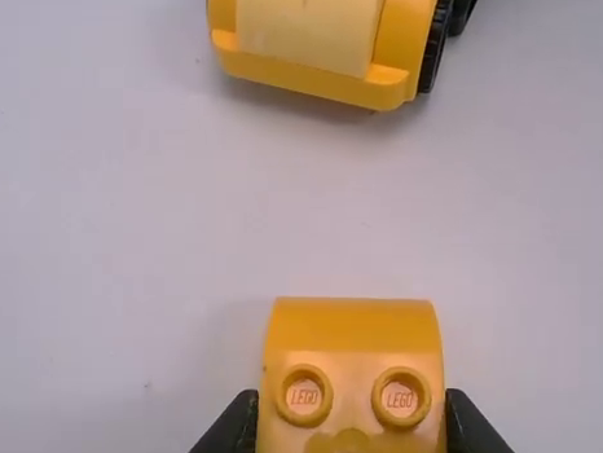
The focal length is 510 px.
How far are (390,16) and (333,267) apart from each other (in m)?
0.059

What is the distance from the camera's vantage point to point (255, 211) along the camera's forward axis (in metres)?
0.128

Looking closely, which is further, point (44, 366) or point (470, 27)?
point (470, 27)

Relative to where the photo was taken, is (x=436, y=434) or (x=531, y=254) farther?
(x=531, y=254)

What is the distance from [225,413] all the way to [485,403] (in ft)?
0.179

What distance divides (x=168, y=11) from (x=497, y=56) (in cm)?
10.4

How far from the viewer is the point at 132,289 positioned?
0.120 meters

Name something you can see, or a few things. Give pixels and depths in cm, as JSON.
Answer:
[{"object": "yellow car", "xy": [311, 13], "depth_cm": 11.3}]

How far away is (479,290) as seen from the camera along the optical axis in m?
0.114

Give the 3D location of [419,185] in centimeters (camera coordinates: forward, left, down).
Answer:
(12.8, -3.0, -1.0)

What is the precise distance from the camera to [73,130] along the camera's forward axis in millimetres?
144

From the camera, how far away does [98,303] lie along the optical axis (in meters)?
0.119

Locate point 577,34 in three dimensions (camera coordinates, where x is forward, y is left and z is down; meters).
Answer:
(0.151, -0.086, -0.060)

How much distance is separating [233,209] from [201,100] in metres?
0.038

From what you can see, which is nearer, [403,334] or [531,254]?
[403,334]

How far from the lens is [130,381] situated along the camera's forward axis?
110 millimetres

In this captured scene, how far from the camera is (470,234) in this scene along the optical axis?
0.396ft

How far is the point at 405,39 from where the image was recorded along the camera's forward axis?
114 mm
